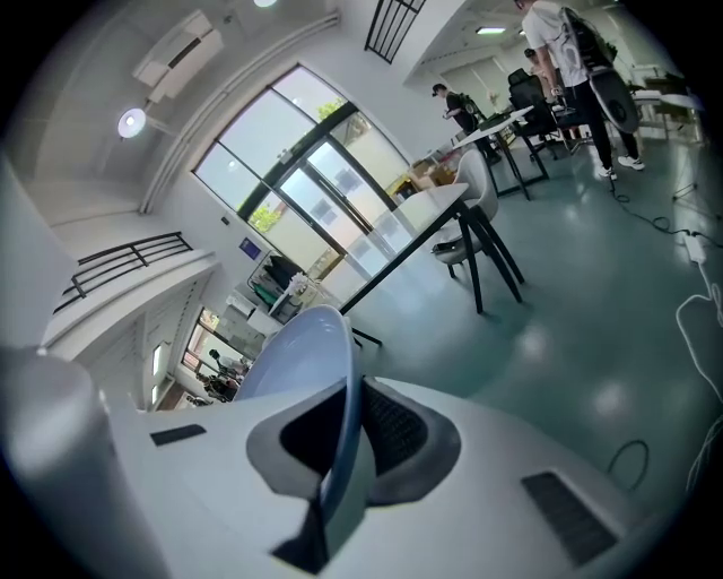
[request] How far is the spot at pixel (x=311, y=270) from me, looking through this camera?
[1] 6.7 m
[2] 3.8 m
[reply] 2
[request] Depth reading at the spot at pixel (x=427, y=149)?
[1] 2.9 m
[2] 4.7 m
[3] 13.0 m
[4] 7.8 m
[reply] 1
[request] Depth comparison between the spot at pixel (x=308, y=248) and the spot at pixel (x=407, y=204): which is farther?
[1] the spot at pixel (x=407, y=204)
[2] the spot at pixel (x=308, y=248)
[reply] 2
